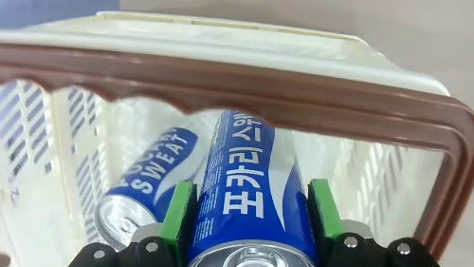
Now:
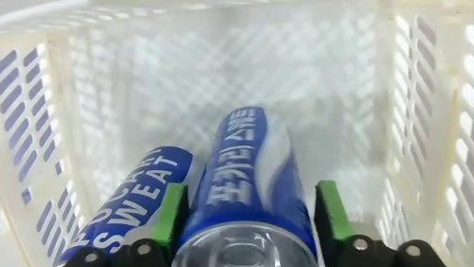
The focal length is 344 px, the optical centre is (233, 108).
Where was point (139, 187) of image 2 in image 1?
[160, 154]
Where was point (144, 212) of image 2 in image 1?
[164, 171]
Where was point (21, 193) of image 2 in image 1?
[71, 146]
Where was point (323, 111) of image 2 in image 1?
hidden
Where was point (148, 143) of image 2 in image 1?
[166, 122]
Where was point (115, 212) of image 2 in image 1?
[144, 168]
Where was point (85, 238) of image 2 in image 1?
[124, 181]
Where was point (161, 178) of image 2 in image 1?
[175, 150]
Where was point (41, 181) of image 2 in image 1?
[84, 139]
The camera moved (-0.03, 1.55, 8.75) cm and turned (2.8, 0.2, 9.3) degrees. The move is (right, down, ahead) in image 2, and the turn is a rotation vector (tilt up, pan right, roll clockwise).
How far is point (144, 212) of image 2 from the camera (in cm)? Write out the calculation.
Same point in image 1: (164, 171)
Lens distortion: too large to triangulate
Depth ≈ 15.9 cm
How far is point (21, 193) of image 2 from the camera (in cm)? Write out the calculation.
Same point in image 1: (71, 146)
Lens distortion: too large to triangulate
Depth ≈ 18.3 cm
